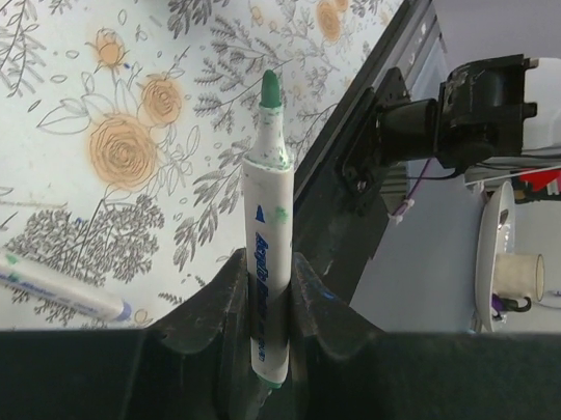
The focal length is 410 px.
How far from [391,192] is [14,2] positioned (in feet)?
1.302

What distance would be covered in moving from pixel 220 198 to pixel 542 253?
273.7 centimetres

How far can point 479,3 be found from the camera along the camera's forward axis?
0.583 metres

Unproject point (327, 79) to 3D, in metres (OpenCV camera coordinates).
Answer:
(0.044, -0.123, 0.383)

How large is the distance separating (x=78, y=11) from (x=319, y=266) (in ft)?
0.846

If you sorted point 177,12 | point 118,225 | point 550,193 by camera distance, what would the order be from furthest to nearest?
point 550,193
point 177,12
point 118,225

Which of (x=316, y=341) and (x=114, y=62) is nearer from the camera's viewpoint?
(x=316, y=341)

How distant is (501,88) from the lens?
13.62 inches

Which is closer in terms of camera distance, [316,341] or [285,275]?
[316,341]

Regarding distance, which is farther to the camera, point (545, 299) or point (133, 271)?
point (545, 299)

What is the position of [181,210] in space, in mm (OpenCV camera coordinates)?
(-61, 0, 248)

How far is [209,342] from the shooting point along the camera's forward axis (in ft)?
0.219

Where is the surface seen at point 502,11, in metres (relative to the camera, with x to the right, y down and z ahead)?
(0.314, -0.281, 0.577)

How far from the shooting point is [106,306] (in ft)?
0.652

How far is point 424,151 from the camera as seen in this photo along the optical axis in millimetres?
414

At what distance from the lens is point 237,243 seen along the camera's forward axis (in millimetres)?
283

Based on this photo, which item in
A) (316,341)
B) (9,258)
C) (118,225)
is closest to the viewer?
(316,341)

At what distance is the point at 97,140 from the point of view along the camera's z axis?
208 mm

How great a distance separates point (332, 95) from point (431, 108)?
0.102 m

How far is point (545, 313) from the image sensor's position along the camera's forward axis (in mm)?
2219

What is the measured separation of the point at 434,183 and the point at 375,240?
21.2 centimetres

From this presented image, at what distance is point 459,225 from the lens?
2.284 feet
